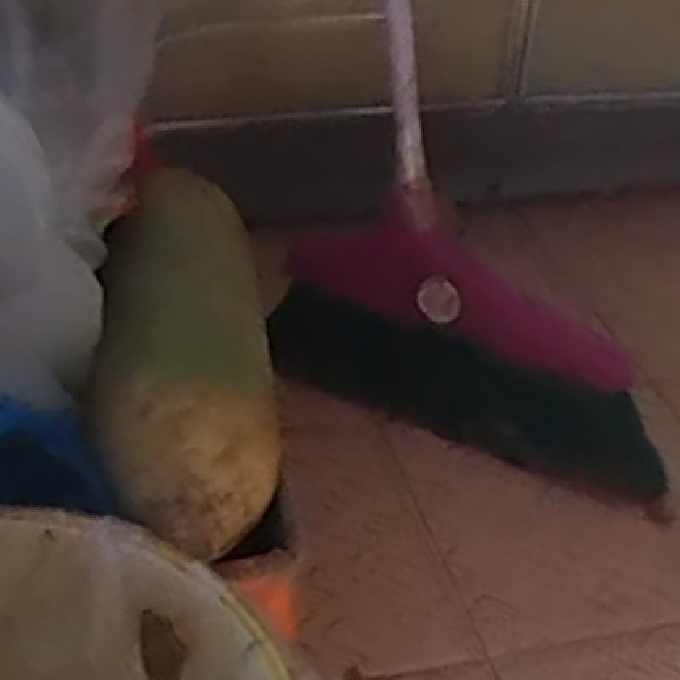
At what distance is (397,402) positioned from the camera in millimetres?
728

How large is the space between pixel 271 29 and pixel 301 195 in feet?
0.439

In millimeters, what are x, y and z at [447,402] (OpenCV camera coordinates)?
(68, 40, 721)

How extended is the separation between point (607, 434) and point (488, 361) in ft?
0.289

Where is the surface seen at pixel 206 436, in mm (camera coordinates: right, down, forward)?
(-52, 37, 440)

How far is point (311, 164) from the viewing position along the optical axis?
86.4 centimetres

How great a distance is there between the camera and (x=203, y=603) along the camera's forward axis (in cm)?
35.8

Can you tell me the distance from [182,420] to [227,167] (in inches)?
16.72

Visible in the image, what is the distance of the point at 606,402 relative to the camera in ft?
2.362

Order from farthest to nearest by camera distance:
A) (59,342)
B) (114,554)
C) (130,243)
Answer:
(130,243) > (59,342) > (114,554)

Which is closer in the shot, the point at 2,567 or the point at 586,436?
the point at 2,567

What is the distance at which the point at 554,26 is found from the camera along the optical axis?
2.838 feet

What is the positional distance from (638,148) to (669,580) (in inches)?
17.53

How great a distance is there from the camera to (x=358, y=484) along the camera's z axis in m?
0.685

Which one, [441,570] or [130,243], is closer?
[130,243]

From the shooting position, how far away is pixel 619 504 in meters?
0.699

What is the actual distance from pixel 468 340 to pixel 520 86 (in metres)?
0.250

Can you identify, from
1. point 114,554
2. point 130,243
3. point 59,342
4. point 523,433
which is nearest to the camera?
point 114,554

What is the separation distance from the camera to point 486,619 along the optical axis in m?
0.617

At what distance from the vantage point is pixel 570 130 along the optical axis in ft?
3.021

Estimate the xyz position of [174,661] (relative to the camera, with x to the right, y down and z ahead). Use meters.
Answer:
(-0.054, 0.105, 0.367)

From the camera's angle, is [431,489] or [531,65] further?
[531,65]

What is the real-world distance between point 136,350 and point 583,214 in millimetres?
620
